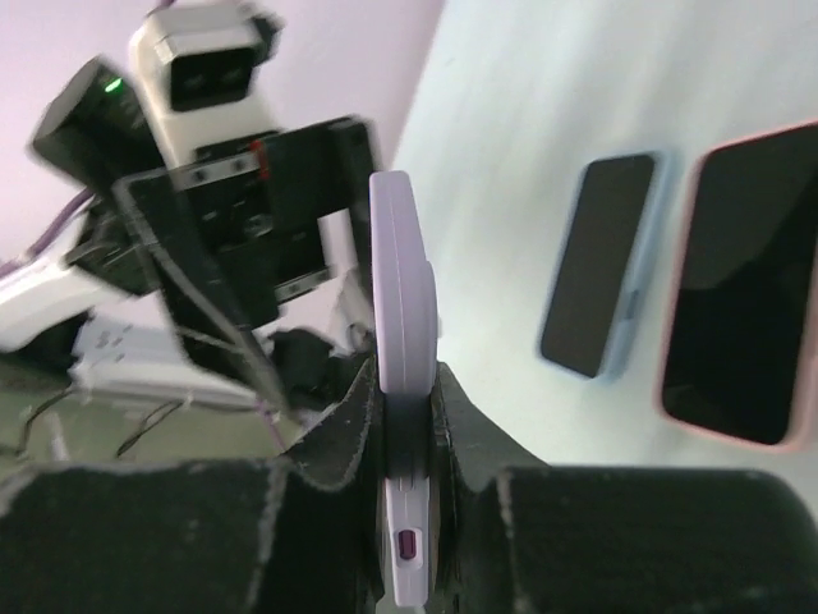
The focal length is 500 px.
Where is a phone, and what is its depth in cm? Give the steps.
Location: (736, 380)
Opposite edges: (738, 142), (738, 440)
Span in pixels = 440 - 142 = 298 px
Real span: about 14.7 cm
Depth = focal length * real span / span in pixels = 500 * 14.7 / 298 = 24.7 cm
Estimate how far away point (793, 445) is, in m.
0.20
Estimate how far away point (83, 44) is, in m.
0.65
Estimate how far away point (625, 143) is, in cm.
34.0
